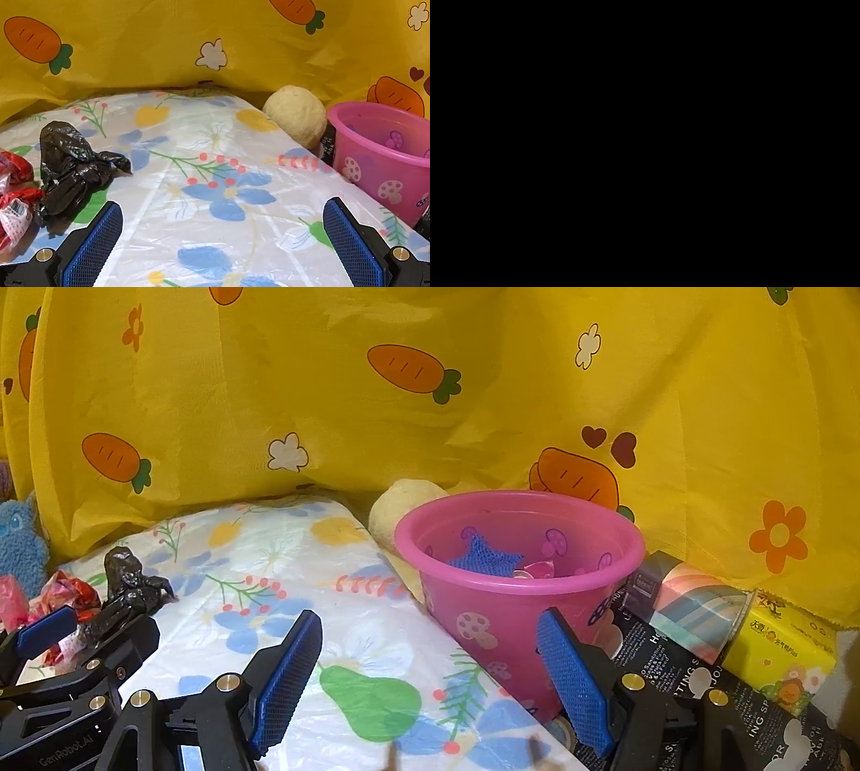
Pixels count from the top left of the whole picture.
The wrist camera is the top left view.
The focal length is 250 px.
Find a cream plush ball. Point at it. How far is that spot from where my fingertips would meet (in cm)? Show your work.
Where the fingertips would meet: at (222, 199), depth ≈ 13.1 cm
Cream plush ball: at (294, 119), depth ≈ 47.4 cm
Forward = object depth - fingertip depth = 47.4 - 13.1 = 34.3 cm
Right of the fingertips ≈ 14.0 cm
Down from the fingertips ≈ -6.4 cm
Distance = sqrt(forward^2 + right^2 + down^2) = sqrt(34.3^2 + 14.0^2 + (-6.4)^2) = 37.6 cm
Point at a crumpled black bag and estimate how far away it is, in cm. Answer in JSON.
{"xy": [73, 168], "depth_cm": 24.8}
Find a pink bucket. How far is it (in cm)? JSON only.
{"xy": [396, 164], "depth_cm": 24.4}
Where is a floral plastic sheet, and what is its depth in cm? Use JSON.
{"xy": [226, 160], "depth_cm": 33.5}
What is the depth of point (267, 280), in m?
0.188
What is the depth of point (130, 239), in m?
0.215
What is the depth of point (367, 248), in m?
0.070
